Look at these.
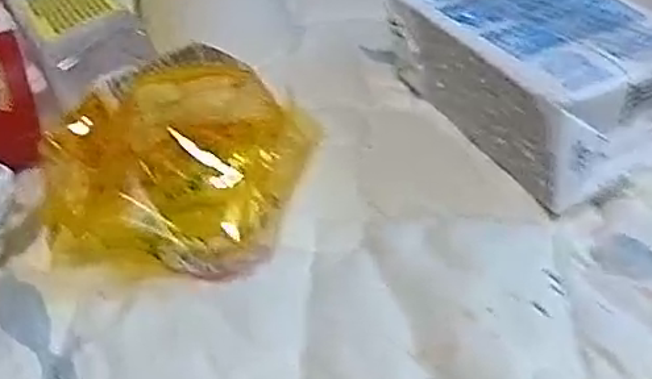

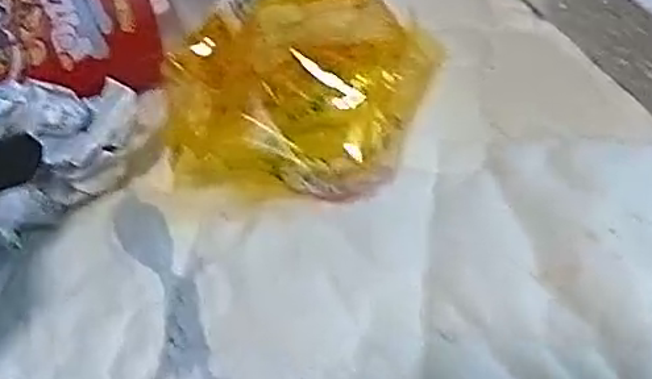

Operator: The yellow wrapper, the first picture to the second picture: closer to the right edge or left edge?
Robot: right edge
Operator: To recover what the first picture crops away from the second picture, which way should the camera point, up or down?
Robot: down
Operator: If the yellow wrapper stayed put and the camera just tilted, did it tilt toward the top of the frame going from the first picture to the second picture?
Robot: no
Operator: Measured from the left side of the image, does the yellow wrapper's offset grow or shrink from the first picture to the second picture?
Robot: grow
